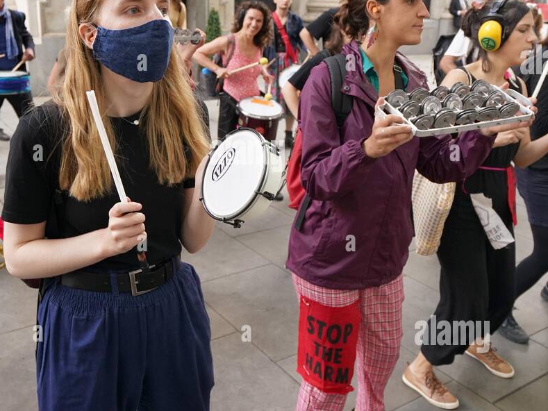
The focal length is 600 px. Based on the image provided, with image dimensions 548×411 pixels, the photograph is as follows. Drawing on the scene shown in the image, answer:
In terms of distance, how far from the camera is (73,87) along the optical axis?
168 centimetres

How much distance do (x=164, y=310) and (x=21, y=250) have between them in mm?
449

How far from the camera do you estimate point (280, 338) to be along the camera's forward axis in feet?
12.9

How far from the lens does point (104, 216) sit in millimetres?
1719

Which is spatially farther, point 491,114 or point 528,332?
point 528,332

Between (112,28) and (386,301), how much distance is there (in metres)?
1.55

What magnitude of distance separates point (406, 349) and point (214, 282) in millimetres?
1548

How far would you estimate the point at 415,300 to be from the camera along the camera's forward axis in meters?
4.53

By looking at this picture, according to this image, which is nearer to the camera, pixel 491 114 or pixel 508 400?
pixel 491 114

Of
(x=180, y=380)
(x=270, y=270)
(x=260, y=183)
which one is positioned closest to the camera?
(x=260, y=183)

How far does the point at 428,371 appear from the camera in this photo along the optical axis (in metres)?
3.40

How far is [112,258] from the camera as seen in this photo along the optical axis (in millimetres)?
1751

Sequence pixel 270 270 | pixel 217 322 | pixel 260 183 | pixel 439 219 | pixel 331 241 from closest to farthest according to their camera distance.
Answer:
pixel 260 183 < pixel 331 241 < pixel 439 219 < pixel 217 322 < pixel 270 270

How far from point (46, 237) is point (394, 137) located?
1104 mm

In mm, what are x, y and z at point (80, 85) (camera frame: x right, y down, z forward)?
(-551, -342, 1672)

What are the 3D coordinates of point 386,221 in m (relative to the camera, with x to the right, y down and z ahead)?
(0.44, 0.06, 2.35)

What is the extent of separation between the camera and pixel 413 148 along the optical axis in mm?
2404

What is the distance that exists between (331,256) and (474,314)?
1090 millimetres

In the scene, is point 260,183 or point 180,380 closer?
point 260,183

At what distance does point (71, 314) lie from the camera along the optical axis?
1.72 metres

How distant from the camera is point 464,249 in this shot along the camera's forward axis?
3009 mm

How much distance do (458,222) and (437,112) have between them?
49.8 inches

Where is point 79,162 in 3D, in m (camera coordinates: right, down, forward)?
(-0.54, -0.12, 1.64)
